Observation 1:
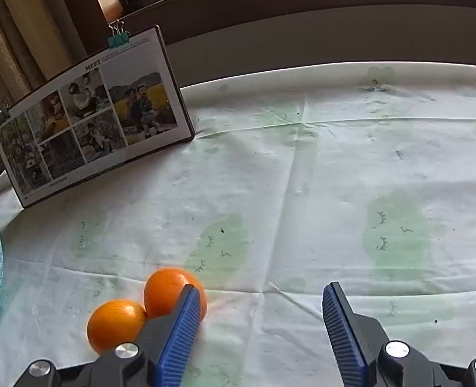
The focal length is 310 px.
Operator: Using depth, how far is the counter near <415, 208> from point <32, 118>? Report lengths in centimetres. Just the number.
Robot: 44.2
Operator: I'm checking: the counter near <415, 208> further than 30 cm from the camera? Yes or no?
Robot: No
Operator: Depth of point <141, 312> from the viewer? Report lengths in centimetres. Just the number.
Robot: 16.6
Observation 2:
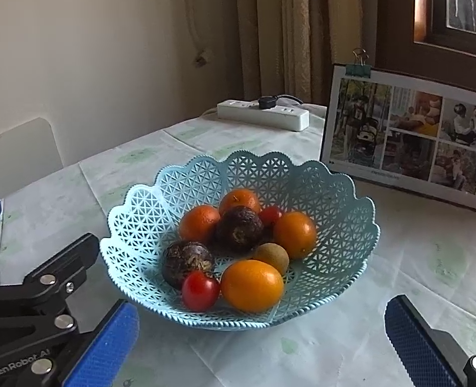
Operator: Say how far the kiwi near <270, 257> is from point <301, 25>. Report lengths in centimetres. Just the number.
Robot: 68.4
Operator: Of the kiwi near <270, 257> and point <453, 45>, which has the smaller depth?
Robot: kiwi near <270, 257>
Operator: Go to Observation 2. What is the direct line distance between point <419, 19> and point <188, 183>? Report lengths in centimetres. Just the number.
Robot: 74.8
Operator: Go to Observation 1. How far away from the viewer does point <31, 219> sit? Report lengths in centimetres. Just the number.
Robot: 35.6
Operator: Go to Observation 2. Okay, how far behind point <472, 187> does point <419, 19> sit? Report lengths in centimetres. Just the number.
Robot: 32.0
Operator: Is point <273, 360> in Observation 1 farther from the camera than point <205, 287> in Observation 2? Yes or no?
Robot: No
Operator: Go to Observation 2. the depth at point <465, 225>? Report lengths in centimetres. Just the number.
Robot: 27.3
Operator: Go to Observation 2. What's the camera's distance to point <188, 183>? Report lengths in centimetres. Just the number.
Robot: 31.6
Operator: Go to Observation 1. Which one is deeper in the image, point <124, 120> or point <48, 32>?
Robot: point <48, 32>
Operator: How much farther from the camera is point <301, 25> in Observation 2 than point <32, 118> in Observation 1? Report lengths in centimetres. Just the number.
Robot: 35.7
